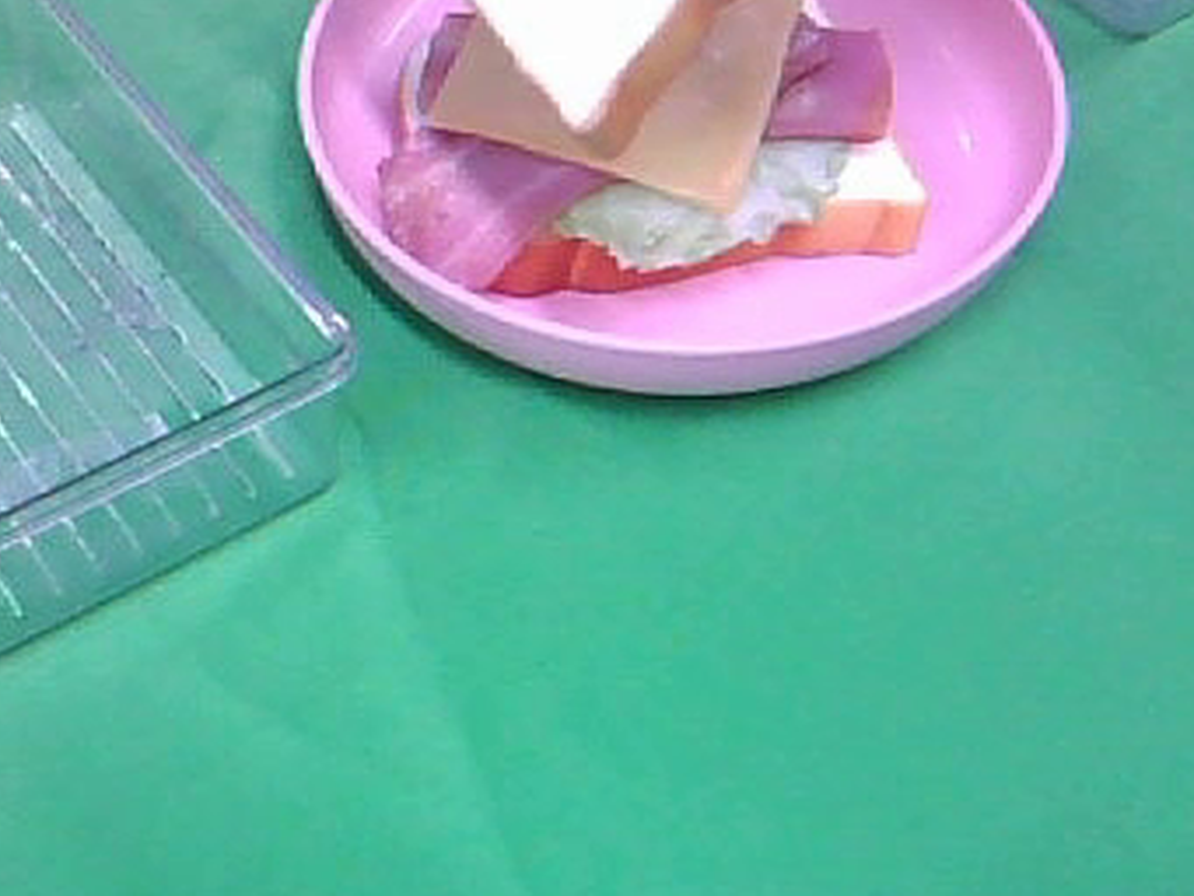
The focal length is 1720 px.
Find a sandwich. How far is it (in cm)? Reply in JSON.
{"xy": [523, 187], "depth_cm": 45.6}
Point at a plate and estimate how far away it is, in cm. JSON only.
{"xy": [982, 124], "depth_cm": 49.3}
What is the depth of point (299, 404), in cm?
40.2
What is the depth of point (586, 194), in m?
0.457
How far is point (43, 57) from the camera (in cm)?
49.2
